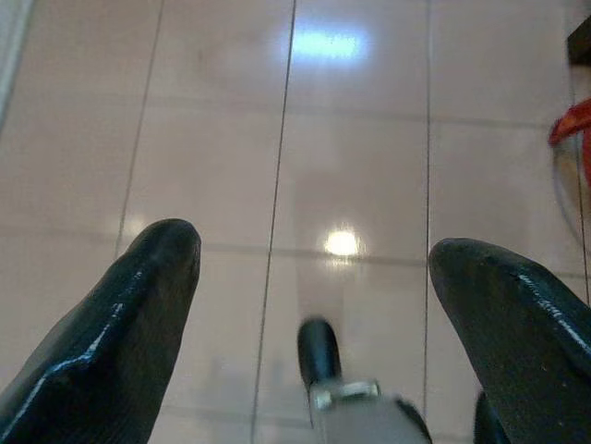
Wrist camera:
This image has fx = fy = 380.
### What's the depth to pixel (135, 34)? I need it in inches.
32.6 in

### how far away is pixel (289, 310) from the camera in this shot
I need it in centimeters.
67.7 cm

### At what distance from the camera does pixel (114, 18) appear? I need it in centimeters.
84.0 cm

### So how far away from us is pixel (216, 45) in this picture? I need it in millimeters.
810 mm

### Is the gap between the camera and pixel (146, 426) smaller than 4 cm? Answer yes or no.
no

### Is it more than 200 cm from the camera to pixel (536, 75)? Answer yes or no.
no

